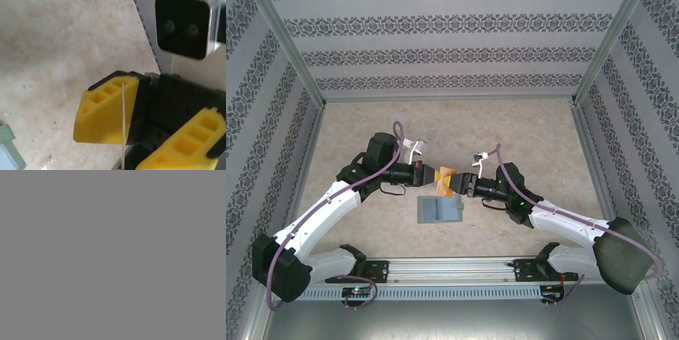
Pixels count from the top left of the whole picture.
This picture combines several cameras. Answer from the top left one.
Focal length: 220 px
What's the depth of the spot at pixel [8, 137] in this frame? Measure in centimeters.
The camera is 28.2 cm from the spot at pixel [8, 137].
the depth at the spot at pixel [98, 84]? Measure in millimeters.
About 166 mm.
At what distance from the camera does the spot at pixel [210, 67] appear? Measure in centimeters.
The spot at pixel [210, 67] sits about 16.6 cm away.
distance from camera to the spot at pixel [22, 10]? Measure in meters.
That's 0.351 m.
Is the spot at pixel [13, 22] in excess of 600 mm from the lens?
no
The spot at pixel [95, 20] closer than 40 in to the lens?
yes
